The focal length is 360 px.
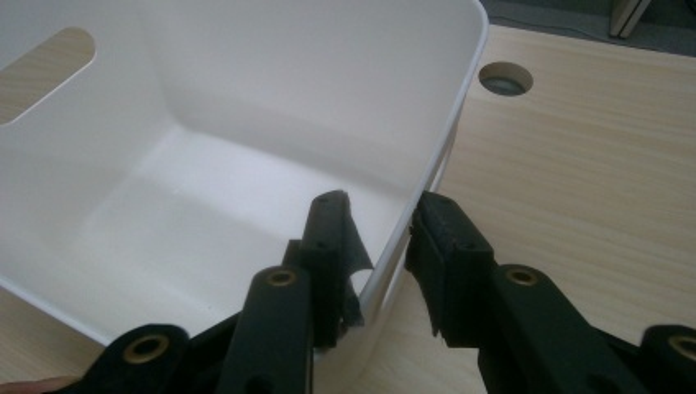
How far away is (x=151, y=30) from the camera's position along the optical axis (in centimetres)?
26.4

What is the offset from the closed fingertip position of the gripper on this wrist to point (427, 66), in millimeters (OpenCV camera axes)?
(37, -80, 90)

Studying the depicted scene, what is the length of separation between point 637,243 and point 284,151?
0.857 ft

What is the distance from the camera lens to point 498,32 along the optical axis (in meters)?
0.369

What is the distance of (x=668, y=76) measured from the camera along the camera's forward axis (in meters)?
0.319

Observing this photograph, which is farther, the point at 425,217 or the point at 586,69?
the point at 586,69

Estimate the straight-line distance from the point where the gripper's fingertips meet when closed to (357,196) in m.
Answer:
0.159

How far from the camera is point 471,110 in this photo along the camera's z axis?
314 millimetres

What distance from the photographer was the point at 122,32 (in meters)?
0.252

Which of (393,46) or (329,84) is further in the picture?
(329,84)

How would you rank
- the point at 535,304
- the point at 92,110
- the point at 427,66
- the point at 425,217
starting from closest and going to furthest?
1. the point at 535,304
2. the point at 425,217
3. the point at 427,66
4. the point at 92,110

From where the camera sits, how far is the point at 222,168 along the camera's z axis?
289mm

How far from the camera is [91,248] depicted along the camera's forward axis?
256 mm

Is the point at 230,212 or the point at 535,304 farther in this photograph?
the point at 230,212

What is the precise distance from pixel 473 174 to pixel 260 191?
16.7cm

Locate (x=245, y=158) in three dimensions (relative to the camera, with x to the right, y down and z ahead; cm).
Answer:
(-8.4, -3.1, 29.3)

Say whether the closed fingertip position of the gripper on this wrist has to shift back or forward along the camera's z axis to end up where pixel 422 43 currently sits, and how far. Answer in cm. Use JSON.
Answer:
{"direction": "forward", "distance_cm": 8.3}

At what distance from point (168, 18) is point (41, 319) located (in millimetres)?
229

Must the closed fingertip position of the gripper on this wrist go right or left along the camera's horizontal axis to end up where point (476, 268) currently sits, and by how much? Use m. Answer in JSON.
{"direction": "right", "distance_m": 0.018}

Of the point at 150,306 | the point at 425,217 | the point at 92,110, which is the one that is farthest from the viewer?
the point at 92,110

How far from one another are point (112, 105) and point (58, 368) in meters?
0.180

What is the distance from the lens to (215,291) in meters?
0.236

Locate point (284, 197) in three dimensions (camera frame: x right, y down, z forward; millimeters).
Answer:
(-48, 1, 272)

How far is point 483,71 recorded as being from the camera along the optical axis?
34.7 centimetres

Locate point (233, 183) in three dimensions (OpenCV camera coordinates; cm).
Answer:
(-8.9, -1.1, 28.1)

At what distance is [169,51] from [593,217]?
0.339m

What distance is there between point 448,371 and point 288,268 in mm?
174
